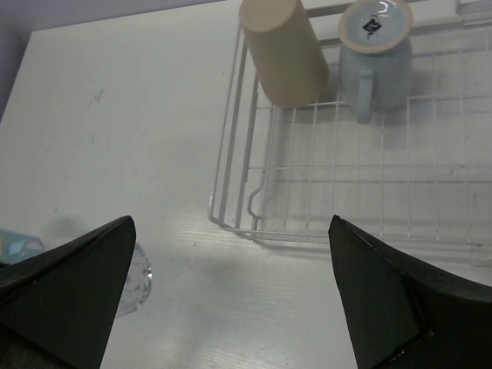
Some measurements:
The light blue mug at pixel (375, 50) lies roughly 25cm from the fingertips.
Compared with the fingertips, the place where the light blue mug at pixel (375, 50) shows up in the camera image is higher.
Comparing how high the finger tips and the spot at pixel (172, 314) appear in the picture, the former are higher.
